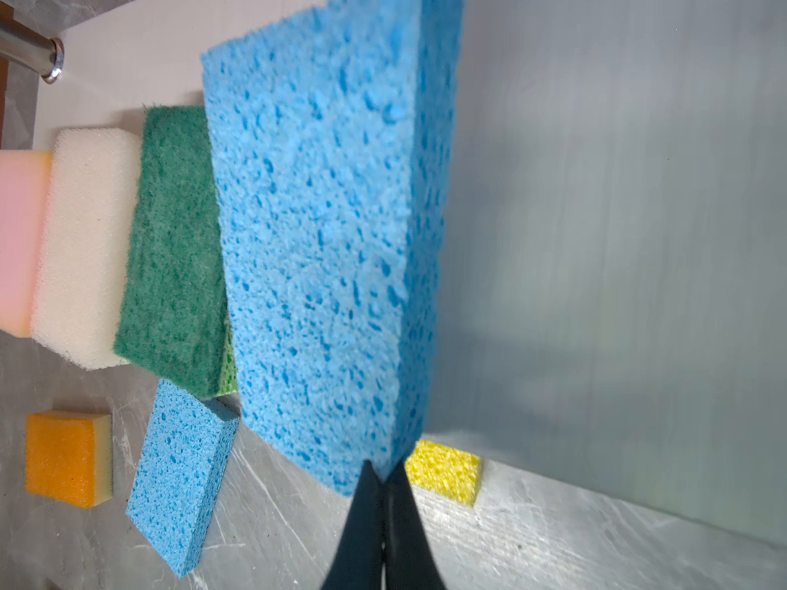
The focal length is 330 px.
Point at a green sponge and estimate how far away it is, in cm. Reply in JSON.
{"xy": [173, 337], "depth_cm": 14.9}
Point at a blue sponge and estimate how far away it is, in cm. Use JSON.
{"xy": [189, 437], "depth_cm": 24.1}
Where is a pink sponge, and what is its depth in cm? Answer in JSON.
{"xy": [18, 170], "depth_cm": 19.5}
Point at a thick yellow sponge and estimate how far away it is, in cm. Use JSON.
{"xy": [68, 474], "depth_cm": 30.1}
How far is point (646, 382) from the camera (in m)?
0.093
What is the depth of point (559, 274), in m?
0.103
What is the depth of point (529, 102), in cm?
10.8
